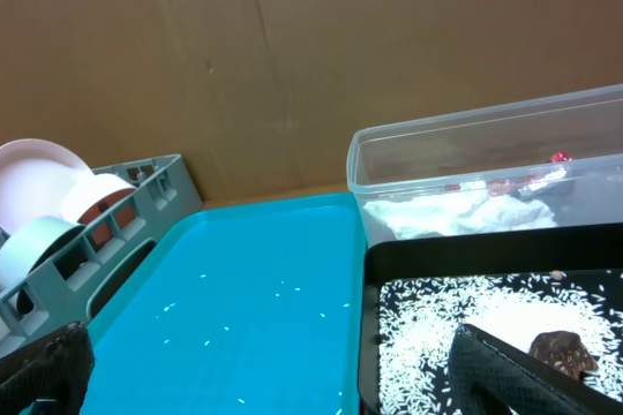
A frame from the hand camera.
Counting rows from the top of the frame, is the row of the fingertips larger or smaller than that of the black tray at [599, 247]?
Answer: Larger.
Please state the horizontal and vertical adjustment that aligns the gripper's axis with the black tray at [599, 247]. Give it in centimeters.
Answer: Right: 27.7 centimetres, then down: 9.0 centimetres.
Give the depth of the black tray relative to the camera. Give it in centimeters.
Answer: ~31.2 centimetres.
